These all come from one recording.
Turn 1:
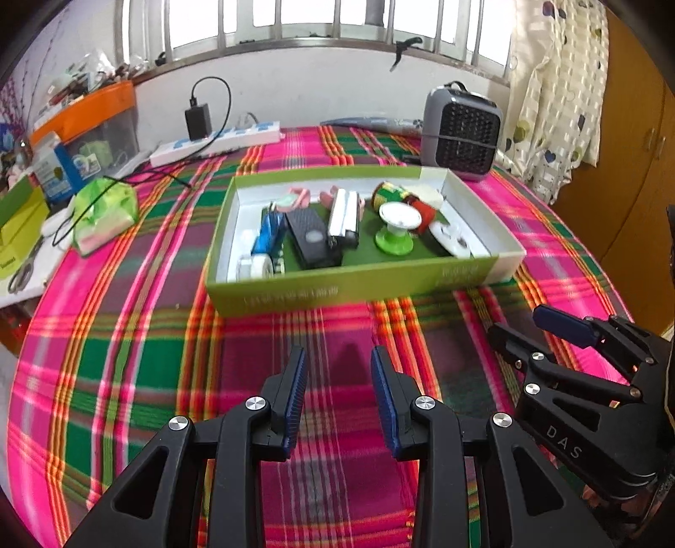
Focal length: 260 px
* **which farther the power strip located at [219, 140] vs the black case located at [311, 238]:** The power strip.
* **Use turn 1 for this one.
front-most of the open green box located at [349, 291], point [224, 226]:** The open green box located at [349, 291].
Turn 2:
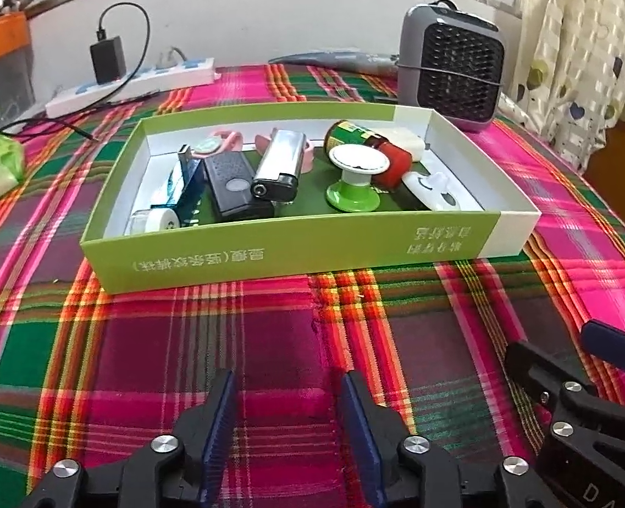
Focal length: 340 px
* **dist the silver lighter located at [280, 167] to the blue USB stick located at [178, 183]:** 2.2 inches.
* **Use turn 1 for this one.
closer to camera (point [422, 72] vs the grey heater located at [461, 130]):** The grey heater located at [461, 130].
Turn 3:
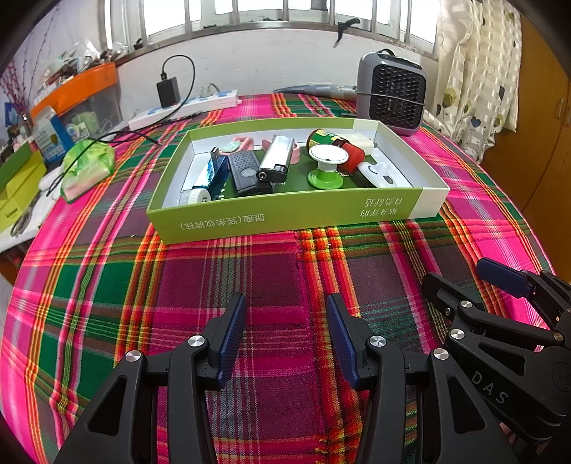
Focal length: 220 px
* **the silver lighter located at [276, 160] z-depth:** 6.5 inches.
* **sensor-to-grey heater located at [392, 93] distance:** 9.3 inches.
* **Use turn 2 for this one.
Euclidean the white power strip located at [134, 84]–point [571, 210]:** 20.4 inches.
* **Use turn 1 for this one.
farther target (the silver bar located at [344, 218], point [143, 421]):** The silver bar located at [344, 218].
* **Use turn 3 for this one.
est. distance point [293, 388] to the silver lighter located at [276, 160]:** 6.1 inches.
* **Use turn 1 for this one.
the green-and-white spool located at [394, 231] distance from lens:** 7.8 inches.
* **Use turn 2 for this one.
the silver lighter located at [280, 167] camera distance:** 6.7 inches.
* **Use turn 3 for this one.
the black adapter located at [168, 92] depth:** 13.2 inches.
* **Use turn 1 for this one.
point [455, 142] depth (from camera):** 10.9 inches.
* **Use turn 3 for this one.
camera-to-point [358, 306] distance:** 4.9 inches.
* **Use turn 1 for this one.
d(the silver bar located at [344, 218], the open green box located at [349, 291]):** 2.3 inches.
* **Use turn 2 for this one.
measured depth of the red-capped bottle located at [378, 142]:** 8.2 inches.
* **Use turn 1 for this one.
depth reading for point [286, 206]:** 8.3 inches.
